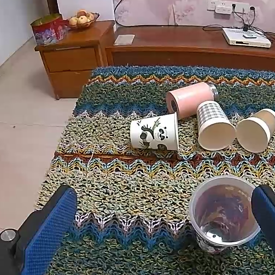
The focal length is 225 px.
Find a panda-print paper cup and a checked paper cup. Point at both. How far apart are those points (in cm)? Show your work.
Panda-print paper cup: at (154, 132), depth ≈ 40.2 cm
Checked paper cup: at (214, 125), depth ≈ 39.9 cm
Gap in the image plane ≈ 11.0 cm
Depth gap = 40.2 - 39.9 = 0.3 cm
Total distance = sqrt(gap in the image plane^2 + depth gap^2) = sqrt(11.0^2 + 0.3^2) = 11.0 cm
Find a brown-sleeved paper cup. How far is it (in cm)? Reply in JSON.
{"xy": [257, 129], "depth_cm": 39.7}
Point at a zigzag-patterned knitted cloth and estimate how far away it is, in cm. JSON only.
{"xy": [147, 267], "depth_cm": 28.7}
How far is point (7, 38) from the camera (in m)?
2.020
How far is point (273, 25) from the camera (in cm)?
161.0
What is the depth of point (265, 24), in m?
1.619
